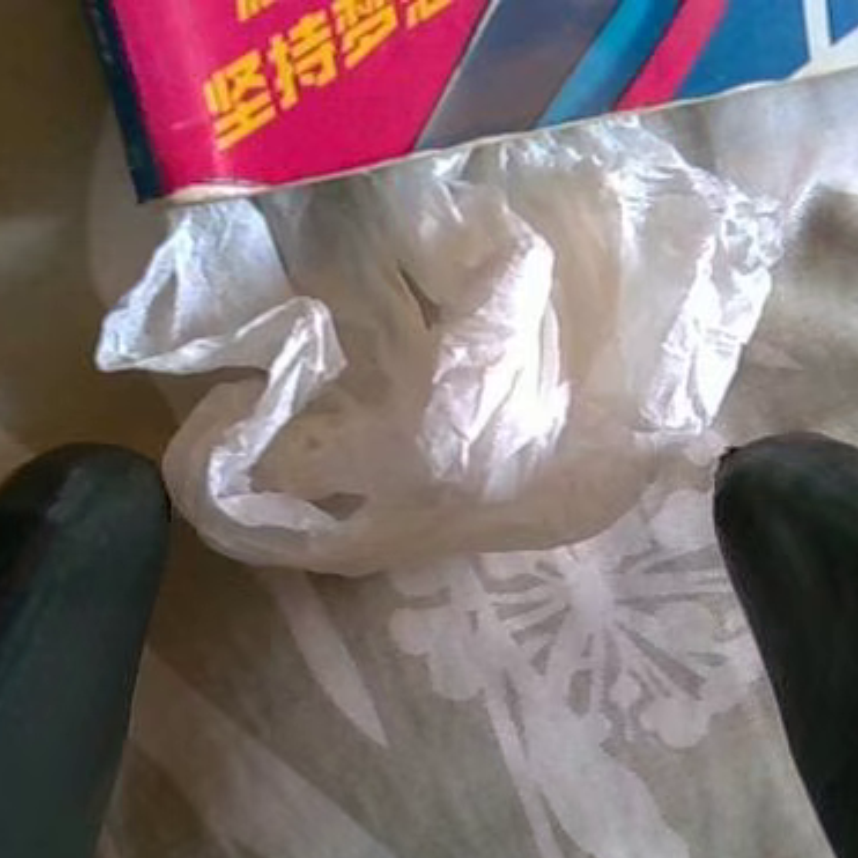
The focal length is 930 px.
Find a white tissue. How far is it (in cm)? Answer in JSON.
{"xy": [477, 336], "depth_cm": 9.6}
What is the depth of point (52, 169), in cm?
9.8
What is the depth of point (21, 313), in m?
0.106
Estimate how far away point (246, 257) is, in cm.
10.0
